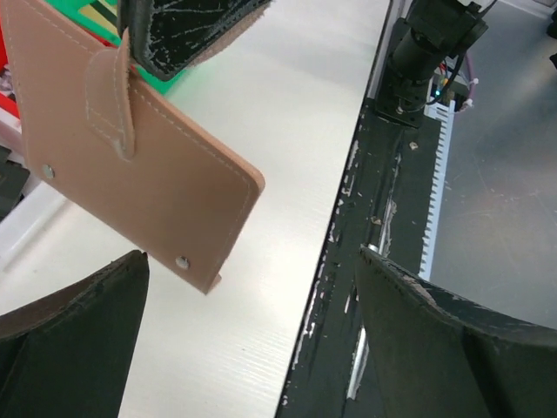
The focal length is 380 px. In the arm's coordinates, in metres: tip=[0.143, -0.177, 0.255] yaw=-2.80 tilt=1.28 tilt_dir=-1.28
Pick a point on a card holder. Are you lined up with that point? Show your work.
Card holder: at (117, 150)
Spot straight below the gripper: (217, 322)
Gap right in the picture ≈ -0.048 m
Gap up in the picture ≈ 0.026 m
Picture right, in the arm's axes = (cos(yaw), sin(yaw)) = (cos(-2.80), sin(-2.80)) = (-0.942, -0.335)
Picture up, in the arm's axes = (-sin(yaw), cos(yaw)) = (0.335, -0.942)
Move = gap right × picture right + gap up × picture up = -0.048 × (-0.942, -0.335) + 0.026 × (0.335, -0.942) = (0.054, -0.008) m
Goal = tip + move = (0.143, -0.177) + (0.054, -0.008) = (0.197, -0.185) m
Distance to move = √(0.054² + (-0.008)²) = 0.055 m
Lined up (within 0.02 m)? 0.055 ≥ 0.02, so no
